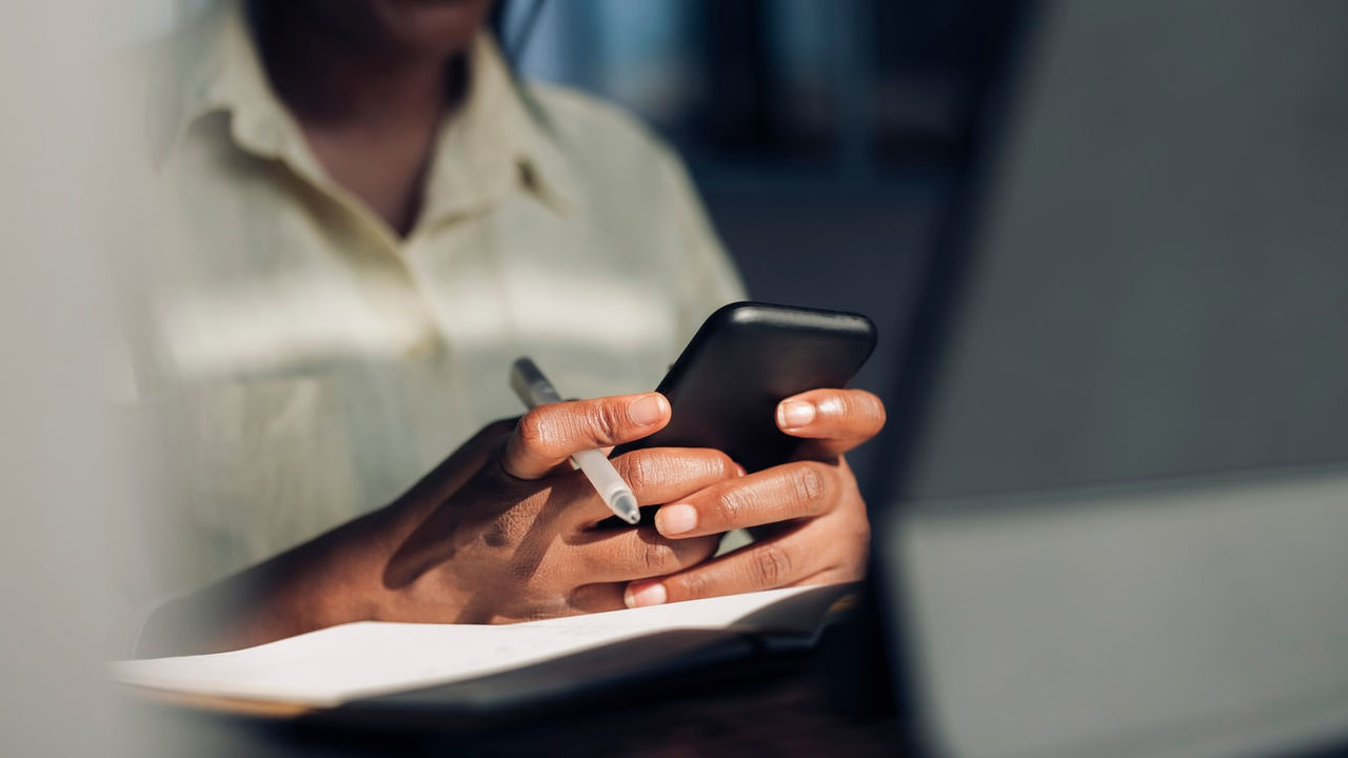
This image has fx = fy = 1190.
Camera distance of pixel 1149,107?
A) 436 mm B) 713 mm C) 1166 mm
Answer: A
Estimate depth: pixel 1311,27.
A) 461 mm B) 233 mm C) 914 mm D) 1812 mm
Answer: A
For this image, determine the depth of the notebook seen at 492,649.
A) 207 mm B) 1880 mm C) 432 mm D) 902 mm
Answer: C
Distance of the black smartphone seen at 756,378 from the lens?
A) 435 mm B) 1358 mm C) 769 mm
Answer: A
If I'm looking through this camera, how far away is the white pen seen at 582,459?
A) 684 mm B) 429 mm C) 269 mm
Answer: B
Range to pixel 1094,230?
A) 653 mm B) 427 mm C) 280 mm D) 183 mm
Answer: B
